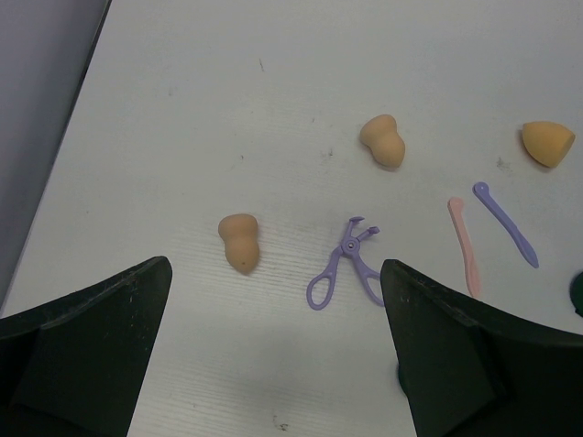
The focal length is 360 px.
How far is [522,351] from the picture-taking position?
0.197 feet

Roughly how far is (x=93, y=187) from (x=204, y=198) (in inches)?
4.68

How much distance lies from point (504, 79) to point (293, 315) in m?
0.368

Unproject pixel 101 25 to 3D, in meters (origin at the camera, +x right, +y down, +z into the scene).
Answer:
(-0.231, -0.235, 0.432)

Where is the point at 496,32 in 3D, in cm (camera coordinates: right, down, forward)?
(25.1, -22.8, 44.1)

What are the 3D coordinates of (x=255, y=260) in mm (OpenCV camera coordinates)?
(-35, 40, 341)

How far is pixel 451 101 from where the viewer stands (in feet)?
1.358

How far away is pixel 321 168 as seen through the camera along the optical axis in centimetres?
38.7

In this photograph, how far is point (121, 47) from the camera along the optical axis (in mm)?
416

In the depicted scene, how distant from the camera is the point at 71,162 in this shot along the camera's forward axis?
37.9 centimetres

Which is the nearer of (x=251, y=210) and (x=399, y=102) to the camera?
(x=251, y=210)

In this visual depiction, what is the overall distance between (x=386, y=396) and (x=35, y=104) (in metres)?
0.475

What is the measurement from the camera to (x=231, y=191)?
0.376 m

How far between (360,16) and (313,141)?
0.583 feet

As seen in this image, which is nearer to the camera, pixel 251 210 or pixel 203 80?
pixel 251 210

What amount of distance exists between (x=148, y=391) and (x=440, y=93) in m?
0.440

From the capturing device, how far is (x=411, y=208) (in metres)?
0.380

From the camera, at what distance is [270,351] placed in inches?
13.31

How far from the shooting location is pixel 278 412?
1.066 ft

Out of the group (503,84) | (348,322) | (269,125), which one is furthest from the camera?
(503,84)

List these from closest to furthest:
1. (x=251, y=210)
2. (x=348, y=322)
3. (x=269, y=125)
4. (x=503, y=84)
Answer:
(x=348, y=322) < (x=251, y=210) < (x=269, y=125) < (x=503, y=84)

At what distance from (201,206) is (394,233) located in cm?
20.2

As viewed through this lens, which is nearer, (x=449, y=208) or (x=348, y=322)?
(x=348, y=322)
